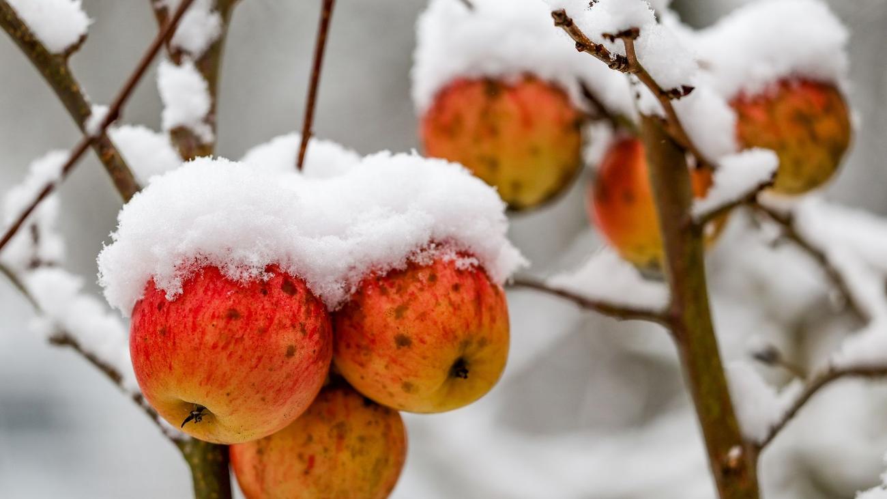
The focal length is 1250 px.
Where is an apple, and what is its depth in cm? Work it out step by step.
Position in the image: (230, 354)
Opposite edges: (133, 362), (330, 347)
Size in pixels = √((330 − 133)² + (362 − 347)²) = 198 px
True size ≈ 6.3 cm
Depth = focal length × true size / size in pixels = 1250 × 6.3 / 198 = 39.8 cm
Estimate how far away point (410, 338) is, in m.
0.425
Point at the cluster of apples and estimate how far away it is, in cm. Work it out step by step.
Position in the image: (620, 189)
Opposite edges: (425, 147), (843, 150)
Size in pixels = √((843 − 425)² + (150 − 147)²) = 418 px
True size ≈ 20.6 cm
Depth = focal length × true size / size in pixels = 1250 × 20.6 / 418 = 61.6 cm
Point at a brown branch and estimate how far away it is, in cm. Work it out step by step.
Position in the image: (694, 316)
Opposite edges: (649, 117), (735, 497)
Size in pixels = √((735 − 649)² + (497 − 117)²) = 390 px
True size ≈ 14.9 cm
Depth = focal length × true size / size in pixels = 1250 × 14.9 / 390 = 47.8 cm
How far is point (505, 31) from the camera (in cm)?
61.7
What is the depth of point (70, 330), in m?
0.491
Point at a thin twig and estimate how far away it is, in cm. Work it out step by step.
Position in the image: (637, 71)
Opposite edges: (559, 9), (711, 163)
Size in pixels = √((711 − 559)² + (163 − 9)²) = 216 px
True size ≈ 6.7 cm
Depth = focal length × true size / size in pixels = 1250 × 6.7 / 216 = 38.8 cm
